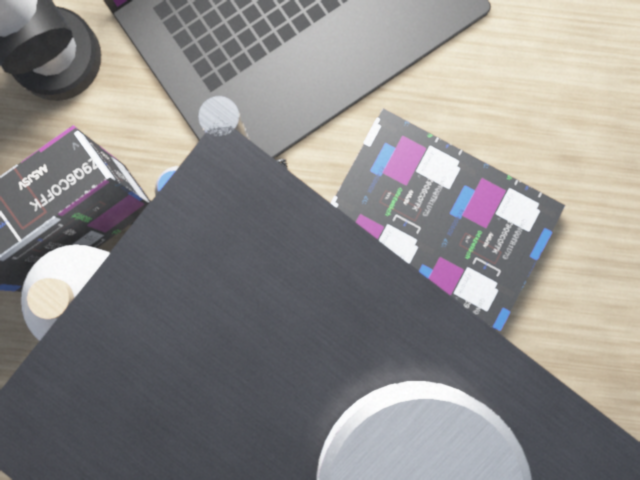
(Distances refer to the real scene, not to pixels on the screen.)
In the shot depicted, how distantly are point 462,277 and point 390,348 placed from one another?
0.576 metres

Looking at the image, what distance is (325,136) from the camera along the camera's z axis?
1.015m

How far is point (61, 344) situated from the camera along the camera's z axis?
40.7 cm

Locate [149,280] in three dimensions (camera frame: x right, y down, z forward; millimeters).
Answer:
(-74, 18, 409)

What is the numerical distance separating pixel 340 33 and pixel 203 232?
2.109ft

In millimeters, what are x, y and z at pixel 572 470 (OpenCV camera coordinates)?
(108, 98, 403)

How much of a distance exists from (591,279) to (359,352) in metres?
0.655

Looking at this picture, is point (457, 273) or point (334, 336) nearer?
point (334, 336)

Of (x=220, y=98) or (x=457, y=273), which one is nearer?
(x=220, y=98)

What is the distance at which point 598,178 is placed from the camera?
1012mm

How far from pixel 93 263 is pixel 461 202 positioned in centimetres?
40.0

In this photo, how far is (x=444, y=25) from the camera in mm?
1013

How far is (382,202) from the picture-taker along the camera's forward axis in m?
0.977

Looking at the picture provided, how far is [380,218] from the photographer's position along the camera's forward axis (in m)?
0.976

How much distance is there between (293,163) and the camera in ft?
3.323

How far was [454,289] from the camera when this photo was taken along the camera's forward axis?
97.0cm

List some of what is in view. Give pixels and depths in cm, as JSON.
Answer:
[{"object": "box", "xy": [63, 203], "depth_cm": 79.1}]
